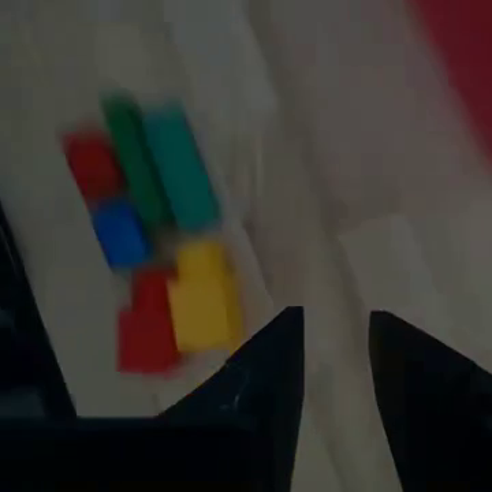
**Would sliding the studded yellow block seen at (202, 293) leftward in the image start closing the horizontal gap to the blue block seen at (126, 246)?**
Yes.

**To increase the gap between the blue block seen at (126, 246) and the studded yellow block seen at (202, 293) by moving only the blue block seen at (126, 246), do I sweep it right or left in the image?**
Left.

